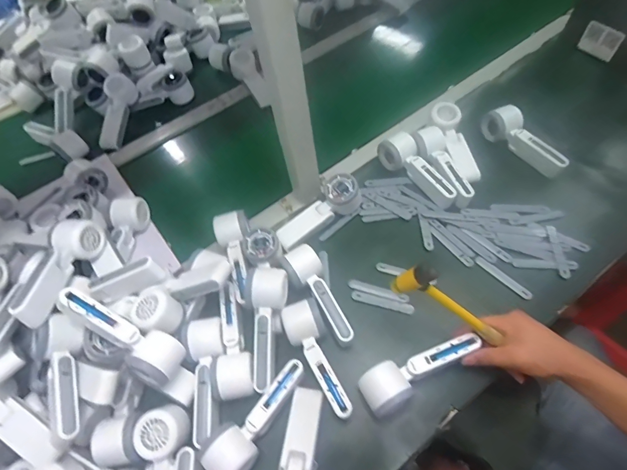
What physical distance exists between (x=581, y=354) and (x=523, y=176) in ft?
1.104

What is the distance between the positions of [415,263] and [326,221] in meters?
0.163

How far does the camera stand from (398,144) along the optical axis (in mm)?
707

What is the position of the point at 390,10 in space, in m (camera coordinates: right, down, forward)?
(0.209, -0.610, 1.039)

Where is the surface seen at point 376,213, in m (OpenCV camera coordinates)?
(0.110, -0.038, 0.673)

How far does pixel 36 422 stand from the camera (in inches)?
18.58

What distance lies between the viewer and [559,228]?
24.99 inches

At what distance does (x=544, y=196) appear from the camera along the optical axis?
2.178ft

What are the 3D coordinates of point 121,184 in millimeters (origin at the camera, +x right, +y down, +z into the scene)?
(-372, -99, 742)

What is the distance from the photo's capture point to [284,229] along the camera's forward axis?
658 mm

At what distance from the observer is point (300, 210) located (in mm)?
677

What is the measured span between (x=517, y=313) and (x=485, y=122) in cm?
39.1

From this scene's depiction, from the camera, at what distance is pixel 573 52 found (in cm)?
86.1

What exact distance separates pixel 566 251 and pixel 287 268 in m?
0.446

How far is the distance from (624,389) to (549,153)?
403 mm

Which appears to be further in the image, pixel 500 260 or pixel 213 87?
pixel 213 87

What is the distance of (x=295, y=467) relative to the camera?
462mm

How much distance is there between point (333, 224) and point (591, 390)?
1.366 ft

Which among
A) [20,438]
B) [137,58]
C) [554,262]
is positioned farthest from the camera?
[137,58]

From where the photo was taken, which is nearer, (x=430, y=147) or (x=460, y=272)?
(x=460, y=272)

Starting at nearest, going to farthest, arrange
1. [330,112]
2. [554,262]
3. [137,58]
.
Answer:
[554,262] → [137,58] → [330,112]

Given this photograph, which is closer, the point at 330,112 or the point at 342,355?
the point at 342,355

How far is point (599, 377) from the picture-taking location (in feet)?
1.467
